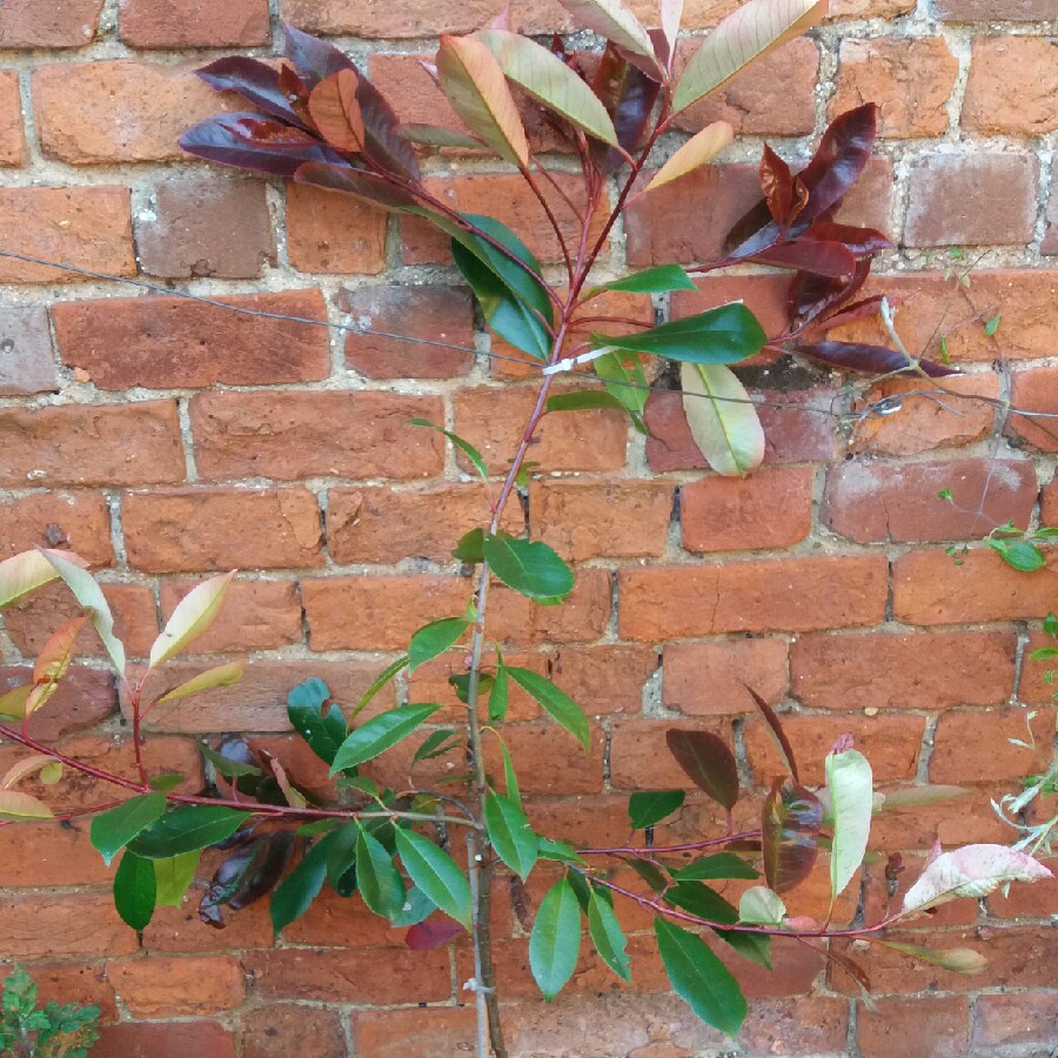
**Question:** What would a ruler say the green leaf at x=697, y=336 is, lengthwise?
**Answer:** 0.131 m

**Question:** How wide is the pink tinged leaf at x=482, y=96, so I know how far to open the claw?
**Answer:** 0.041 m

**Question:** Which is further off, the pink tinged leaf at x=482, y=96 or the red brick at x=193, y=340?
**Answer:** the red brick

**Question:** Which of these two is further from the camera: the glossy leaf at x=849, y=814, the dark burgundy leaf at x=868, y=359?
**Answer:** the dark burgundy leaf

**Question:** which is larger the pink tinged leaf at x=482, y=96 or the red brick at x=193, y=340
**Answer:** the red brick

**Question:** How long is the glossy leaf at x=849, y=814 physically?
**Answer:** 0.109 m

